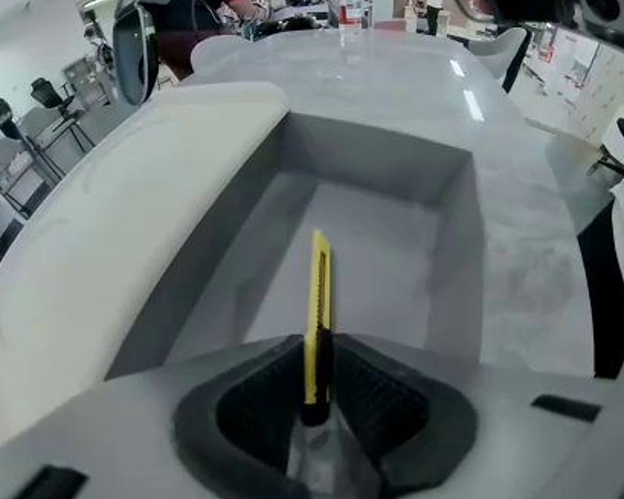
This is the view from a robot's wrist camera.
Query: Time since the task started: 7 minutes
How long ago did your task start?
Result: The task started 7 minutes ago.
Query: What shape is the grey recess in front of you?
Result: It is roughly rectangular.
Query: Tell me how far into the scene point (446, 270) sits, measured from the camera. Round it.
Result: 0.12 meters.
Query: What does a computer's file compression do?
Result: It makes files take up less storage space by encoding their data more efficiently.
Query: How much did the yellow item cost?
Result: I can't tell what it cost from the photo.
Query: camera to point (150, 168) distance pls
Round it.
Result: 0.11 meters.
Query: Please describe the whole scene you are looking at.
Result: My gripper's dark fingers are around a yellow and black utility knife, above a grey, box-like recess. A pale, shiny table stretches out beyond it, and there are chairs and other items in the room in the background.
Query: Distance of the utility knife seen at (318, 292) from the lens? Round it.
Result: 0.13 meters.
